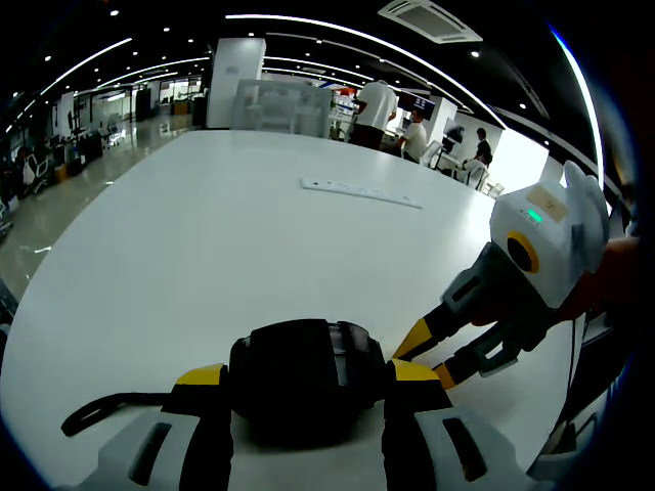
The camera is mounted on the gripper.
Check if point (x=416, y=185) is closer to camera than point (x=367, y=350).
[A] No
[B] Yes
A

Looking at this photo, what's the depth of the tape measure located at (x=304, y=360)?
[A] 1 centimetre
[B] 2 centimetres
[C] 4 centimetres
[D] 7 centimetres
D

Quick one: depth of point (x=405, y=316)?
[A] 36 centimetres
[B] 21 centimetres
B

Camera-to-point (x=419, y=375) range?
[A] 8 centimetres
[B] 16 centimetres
A

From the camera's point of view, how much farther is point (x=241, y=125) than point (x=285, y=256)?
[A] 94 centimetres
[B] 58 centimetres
B

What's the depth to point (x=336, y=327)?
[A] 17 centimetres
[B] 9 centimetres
B

